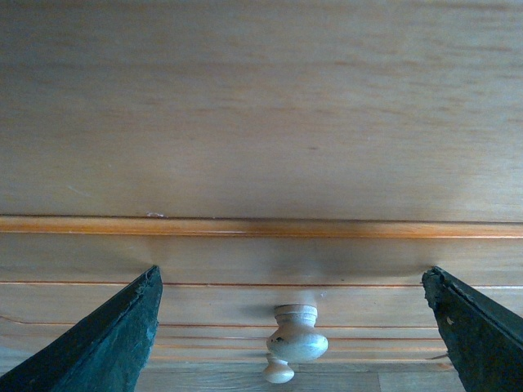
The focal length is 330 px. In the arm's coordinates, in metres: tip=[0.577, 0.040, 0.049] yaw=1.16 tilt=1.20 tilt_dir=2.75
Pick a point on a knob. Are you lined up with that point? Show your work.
Knob: pixel (297, 337)
Spot straight below the gripper: (287, 273)
Error right in the picture ≈ 0.005 m
Error up in the picture ≈ -0.007 m
Picture right, in the arm's axes = (cos(yaw), sin(yaw)) = (cos(1.16), sin(1.16)) = (0.399, 0.917)
Picture up, in the arm's axes = (-sin(yaw), cos(yaw)) = (-0.917, 0.399)
Move = error right * picture right + error up * picture up = 0.005 * (0.399, 0.917) + (-0.007) * (-0.917, 0.399) = (0.008, 0.002) m
Goal = tip + move = (0.577, 0.040) + (0.008, 0.002) = (0.585, 0.042) m
Distance to move = sqrt(0.008^2 + 0.002^2) = 0.008 m
Lined up (within 0.02 m)? 0.008 < 0.02, so yes
